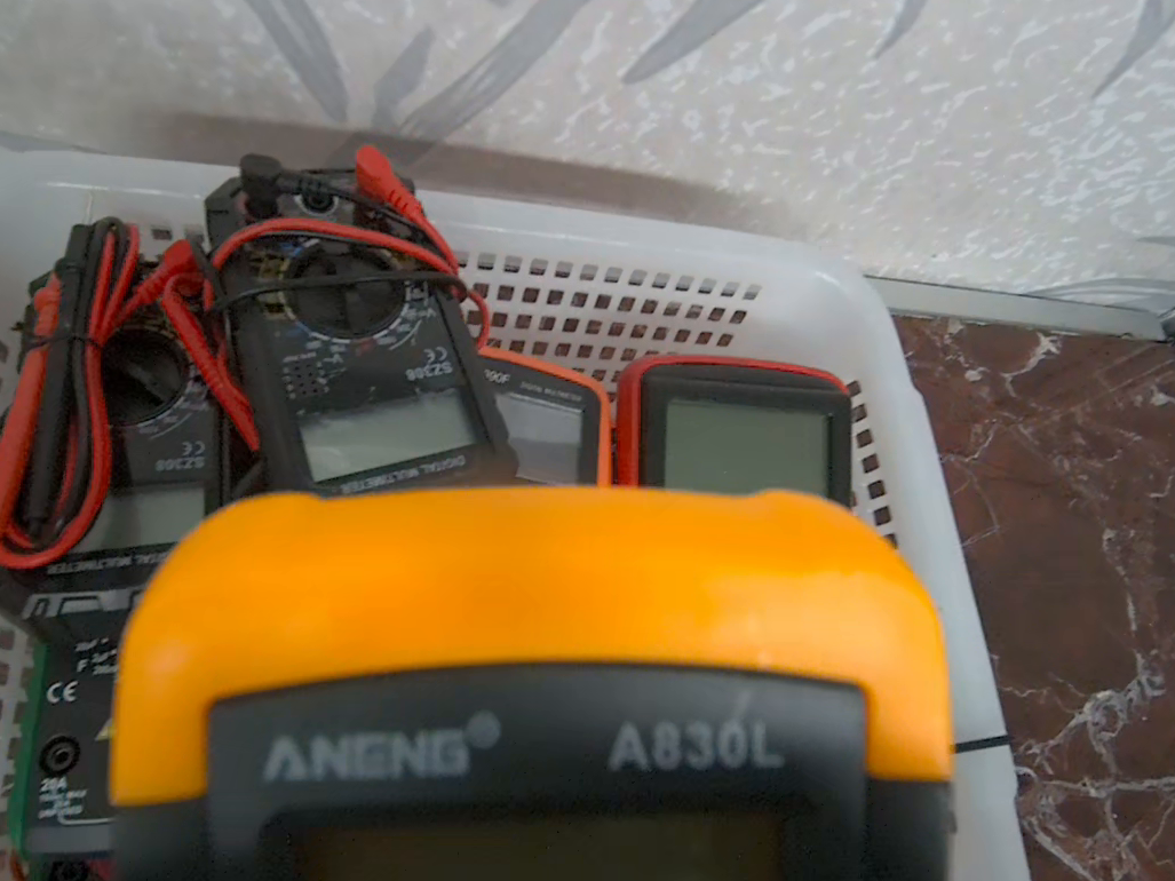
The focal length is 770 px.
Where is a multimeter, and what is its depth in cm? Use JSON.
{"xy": [725, 426], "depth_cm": 27.5}
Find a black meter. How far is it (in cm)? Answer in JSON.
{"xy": [352, 340], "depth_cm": 21.9}
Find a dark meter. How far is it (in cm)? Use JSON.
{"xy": [528, 864], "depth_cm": 6.2}
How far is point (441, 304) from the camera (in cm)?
23.3
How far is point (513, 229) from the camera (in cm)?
29.1
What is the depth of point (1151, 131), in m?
0.41
